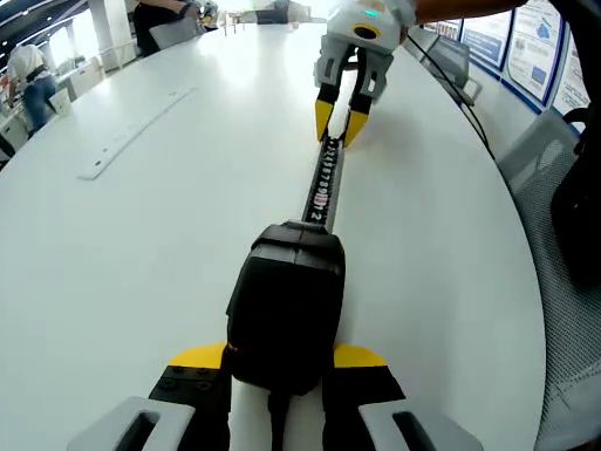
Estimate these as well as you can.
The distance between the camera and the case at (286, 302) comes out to 3.1 inches.
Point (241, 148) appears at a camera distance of 11.2 inches.
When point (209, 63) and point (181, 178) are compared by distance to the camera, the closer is point (181, 178).
